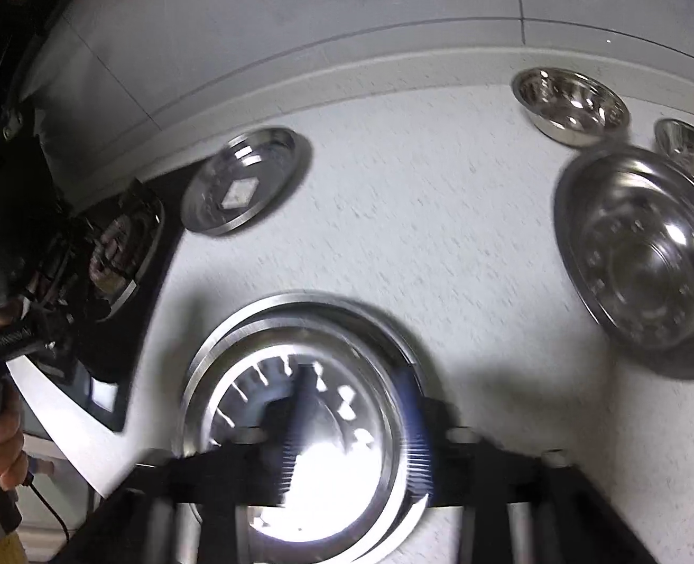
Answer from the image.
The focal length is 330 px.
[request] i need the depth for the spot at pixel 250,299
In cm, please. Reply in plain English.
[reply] Approximately 28.7 centimetres.
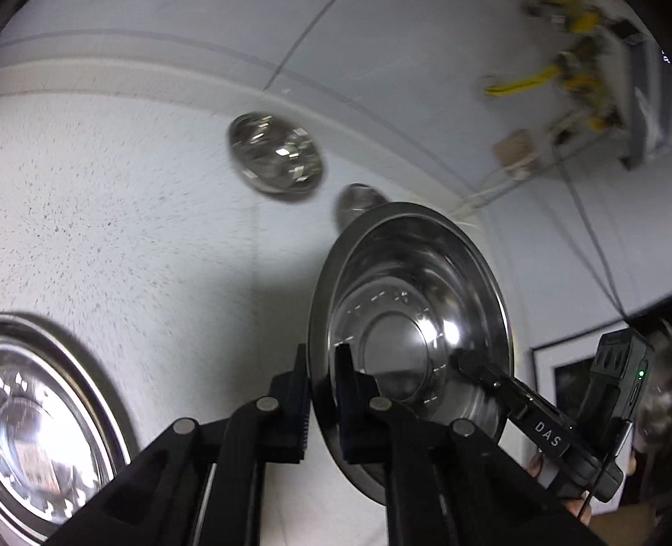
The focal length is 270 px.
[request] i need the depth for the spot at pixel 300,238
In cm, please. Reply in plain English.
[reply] Approximately 29.1 centimetres.
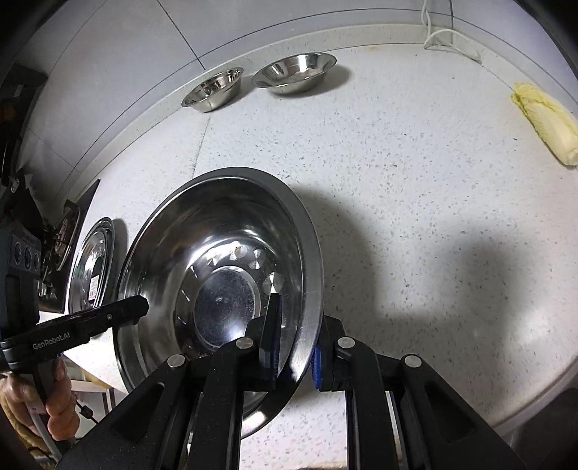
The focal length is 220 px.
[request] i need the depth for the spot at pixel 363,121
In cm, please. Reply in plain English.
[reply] Approximately 20.1 centimetres.
